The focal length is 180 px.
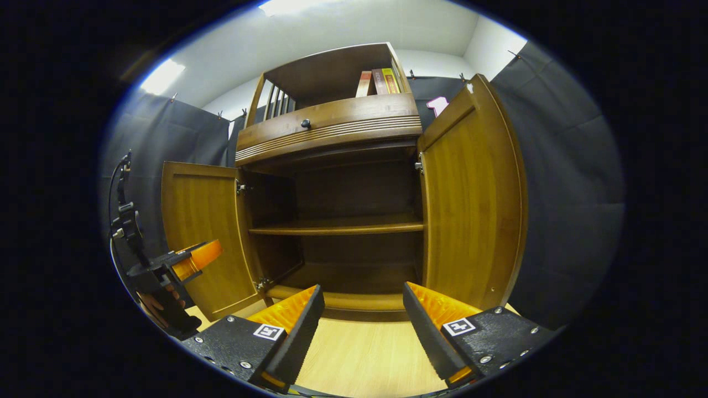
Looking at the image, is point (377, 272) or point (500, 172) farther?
point (377, 272)

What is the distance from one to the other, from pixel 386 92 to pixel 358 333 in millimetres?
985

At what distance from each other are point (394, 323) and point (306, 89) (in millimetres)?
1318

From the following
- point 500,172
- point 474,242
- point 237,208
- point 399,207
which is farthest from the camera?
point 399,207

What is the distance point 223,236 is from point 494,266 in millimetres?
653

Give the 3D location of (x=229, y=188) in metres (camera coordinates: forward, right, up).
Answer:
(0.486, -0.425, 0.058)

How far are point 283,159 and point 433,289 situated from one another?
22.31 inches

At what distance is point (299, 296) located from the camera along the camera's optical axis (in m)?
0.126

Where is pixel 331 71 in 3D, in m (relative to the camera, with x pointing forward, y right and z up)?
(0.627, -0.118, 0.733)

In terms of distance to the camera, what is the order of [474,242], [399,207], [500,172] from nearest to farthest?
[500,172], [474,242], [399,207]

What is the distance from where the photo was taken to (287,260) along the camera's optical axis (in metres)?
0.803

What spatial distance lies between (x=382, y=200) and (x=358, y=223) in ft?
1.039

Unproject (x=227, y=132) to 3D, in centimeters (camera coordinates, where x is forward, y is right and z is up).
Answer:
(119.6, -119.7, 74.9)

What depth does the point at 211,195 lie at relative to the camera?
40.9 cm

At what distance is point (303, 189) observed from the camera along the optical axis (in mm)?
929

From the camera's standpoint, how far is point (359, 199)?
871 mm

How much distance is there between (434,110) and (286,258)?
1245 mm

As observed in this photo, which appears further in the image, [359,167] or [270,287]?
[359,167]

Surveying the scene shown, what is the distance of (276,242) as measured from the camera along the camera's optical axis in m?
0.738

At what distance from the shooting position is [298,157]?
1.584ft

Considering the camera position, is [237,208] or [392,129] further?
[237,208]

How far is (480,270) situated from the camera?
157mm

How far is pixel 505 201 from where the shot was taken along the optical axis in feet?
0.392
